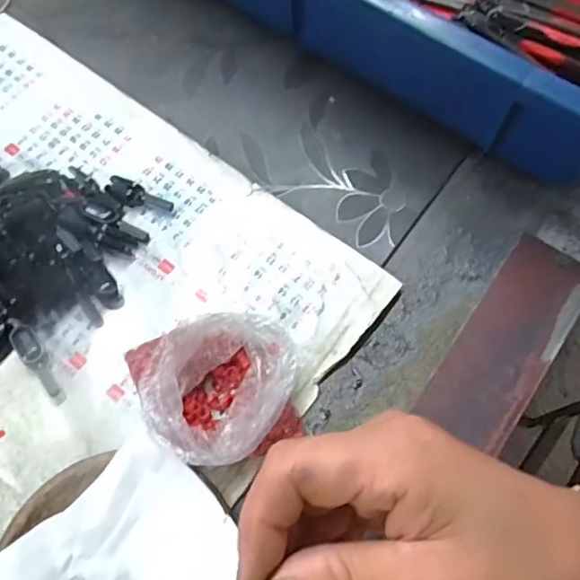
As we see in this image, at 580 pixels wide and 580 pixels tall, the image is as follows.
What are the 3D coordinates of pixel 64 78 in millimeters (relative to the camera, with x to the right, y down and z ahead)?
(-152, -142, 382)

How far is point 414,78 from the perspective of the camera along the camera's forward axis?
1.103 ft

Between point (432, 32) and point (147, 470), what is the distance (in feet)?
0.860

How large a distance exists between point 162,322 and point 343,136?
0.164 metres

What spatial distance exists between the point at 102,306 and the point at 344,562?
0.202m

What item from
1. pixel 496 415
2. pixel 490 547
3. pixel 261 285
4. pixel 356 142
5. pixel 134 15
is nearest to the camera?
pixel 490 547

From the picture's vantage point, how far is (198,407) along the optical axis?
0.290 m

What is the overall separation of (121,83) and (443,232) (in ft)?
0.762

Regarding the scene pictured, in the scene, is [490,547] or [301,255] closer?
[490,547]

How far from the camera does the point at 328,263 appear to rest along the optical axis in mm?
324

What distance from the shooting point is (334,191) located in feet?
1.143

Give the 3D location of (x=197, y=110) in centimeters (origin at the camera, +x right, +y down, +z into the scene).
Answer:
(-6.1, -11.8, 37.5)

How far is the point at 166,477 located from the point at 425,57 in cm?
25.7

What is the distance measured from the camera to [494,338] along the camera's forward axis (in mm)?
312

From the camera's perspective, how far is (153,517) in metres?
0.263

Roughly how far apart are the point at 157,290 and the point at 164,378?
72 mm

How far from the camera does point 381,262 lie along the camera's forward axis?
329 millimetres

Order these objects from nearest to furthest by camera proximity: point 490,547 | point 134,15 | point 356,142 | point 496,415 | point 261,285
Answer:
point 490,547 < point 496,415 < point 261,285 < point 356,142 < point 134,15

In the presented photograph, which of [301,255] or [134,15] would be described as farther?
[134,15]

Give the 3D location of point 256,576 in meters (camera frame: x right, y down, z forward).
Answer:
(-0.011, 0.091, 0.179)

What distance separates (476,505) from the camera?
174mm

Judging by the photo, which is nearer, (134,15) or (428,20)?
(428,20)

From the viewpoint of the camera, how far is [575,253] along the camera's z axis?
0.330m
